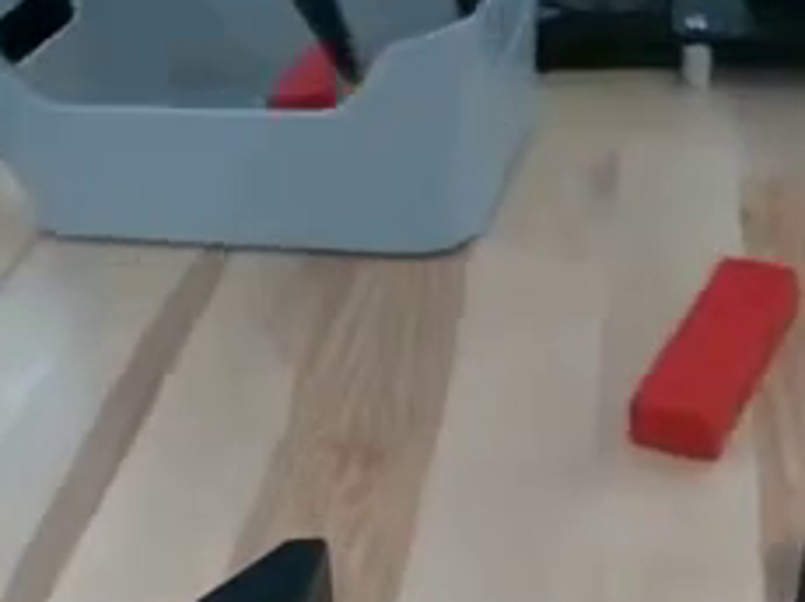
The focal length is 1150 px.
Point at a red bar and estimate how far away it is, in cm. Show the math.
Location: (719, 358)
Opposite edges: (673, 333), (759, 380)
Size in the image = sqrt((759 - 673)^2 + (380 - 333)^2) = 98 px
Actual size ≈ 2.7 cm
Distance from the camera = focal length * actual size / size in the image = 1150 * 2.7 / 98 = 31.7 cm
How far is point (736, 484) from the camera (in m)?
0.296
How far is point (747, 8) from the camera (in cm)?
47.6
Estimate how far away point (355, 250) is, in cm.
39.5
